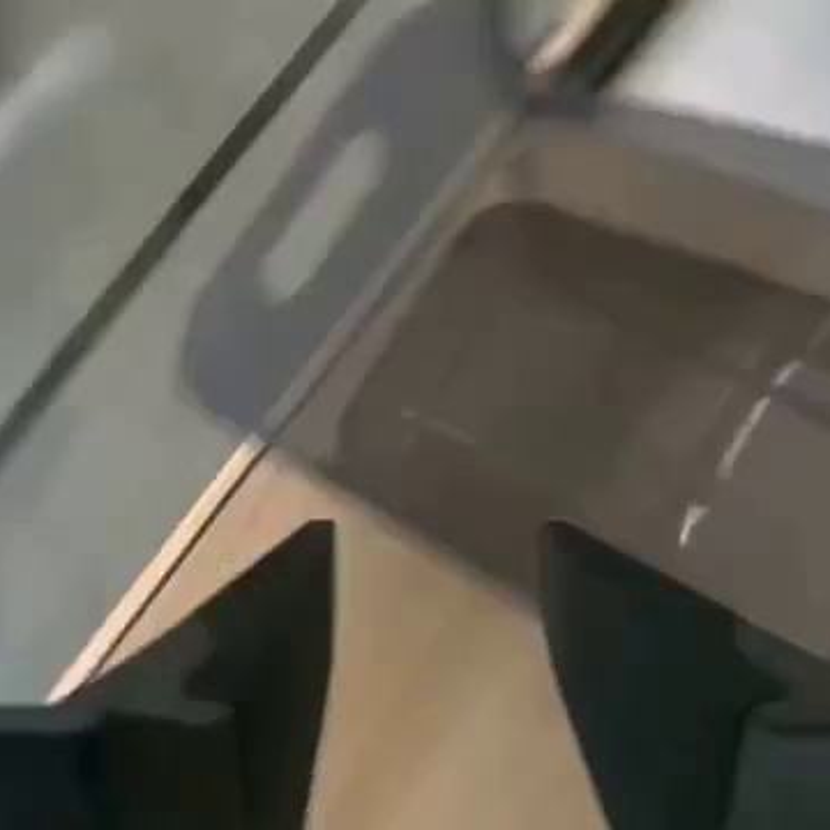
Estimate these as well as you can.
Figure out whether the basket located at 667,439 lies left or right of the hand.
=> right
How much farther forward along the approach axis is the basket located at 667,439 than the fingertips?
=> 14.4 centimetres
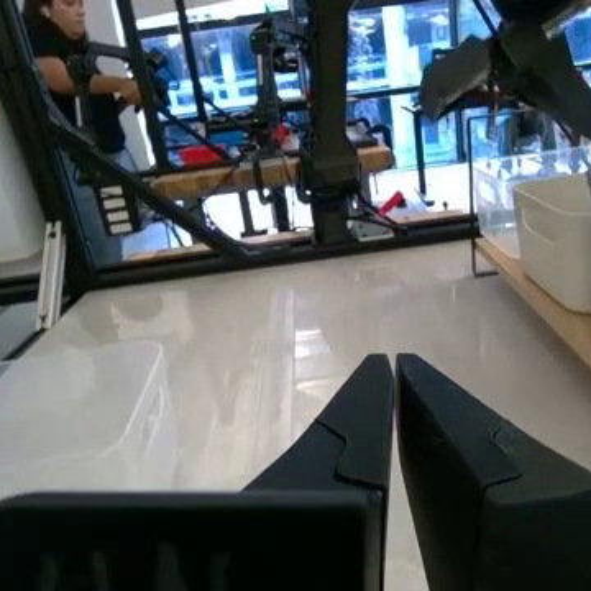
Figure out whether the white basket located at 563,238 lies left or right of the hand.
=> right
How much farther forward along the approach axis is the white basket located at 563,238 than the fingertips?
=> 30.8 centimetres
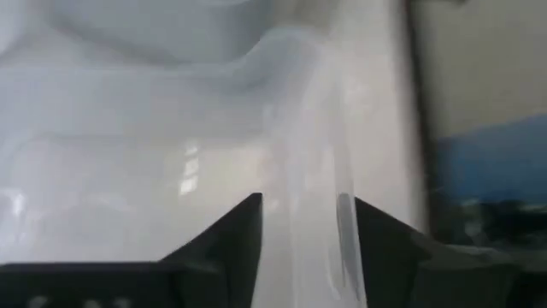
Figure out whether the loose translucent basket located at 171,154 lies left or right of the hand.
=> left
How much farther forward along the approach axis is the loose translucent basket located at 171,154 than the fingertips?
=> 6.9 centimetres
